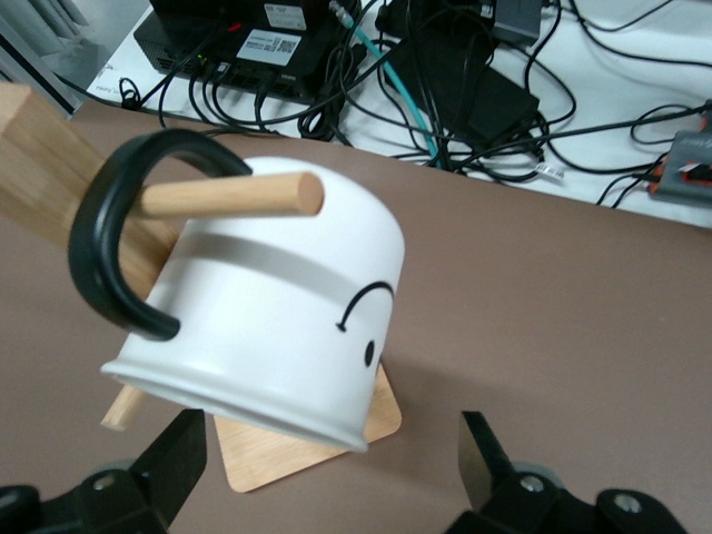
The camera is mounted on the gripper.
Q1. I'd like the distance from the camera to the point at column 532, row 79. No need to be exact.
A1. 54cm

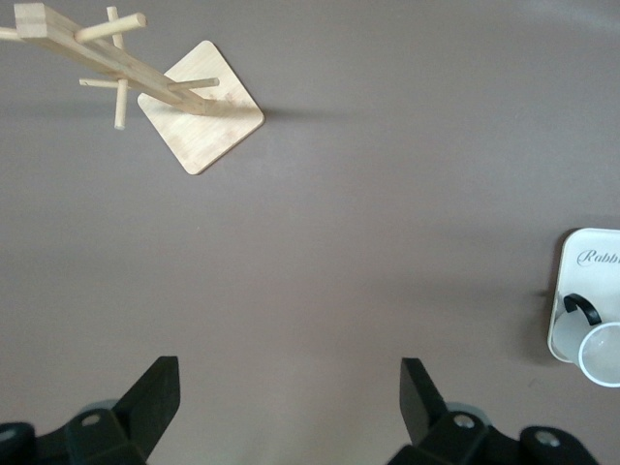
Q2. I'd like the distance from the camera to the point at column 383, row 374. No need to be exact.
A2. 65cm

